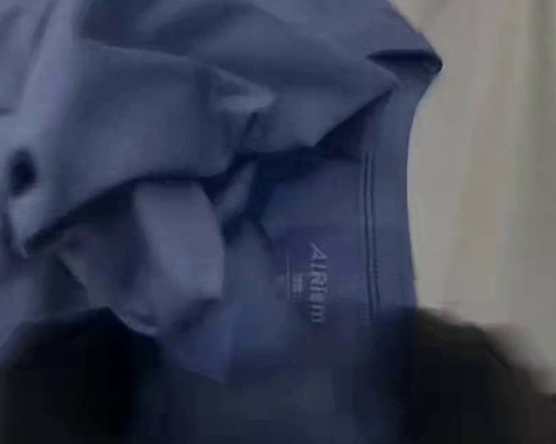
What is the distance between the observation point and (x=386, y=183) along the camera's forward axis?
0.440 feet

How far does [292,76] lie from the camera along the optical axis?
142 mm

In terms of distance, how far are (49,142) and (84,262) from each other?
0.039 meters

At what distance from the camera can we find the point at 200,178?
11.9 centimetres

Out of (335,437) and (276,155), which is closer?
(335,437)

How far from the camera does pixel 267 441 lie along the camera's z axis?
0.101 m

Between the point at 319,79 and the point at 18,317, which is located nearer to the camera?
the point at 18,317

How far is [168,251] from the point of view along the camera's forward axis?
10.8 centimetres

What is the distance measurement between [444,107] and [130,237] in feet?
0.423

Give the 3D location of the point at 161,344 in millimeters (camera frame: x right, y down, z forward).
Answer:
(-33, 37, 110)

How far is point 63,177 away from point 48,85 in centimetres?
3.2

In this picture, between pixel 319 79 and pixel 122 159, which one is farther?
pixel 319 79

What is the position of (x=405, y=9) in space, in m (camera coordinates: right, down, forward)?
(0.067, -0.107, 0.174)

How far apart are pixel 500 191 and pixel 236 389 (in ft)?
0.370

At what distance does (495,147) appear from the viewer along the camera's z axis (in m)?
0.140

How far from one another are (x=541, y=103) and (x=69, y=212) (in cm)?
19.2

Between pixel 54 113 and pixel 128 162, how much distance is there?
2.8 centimetres

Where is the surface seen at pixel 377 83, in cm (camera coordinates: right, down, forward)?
(4.0, -5.4, 14.5)

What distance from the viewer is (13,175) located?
11.0cm

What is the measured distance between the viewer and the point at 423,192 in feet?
0.439

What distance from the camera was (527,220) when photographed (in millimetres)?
127
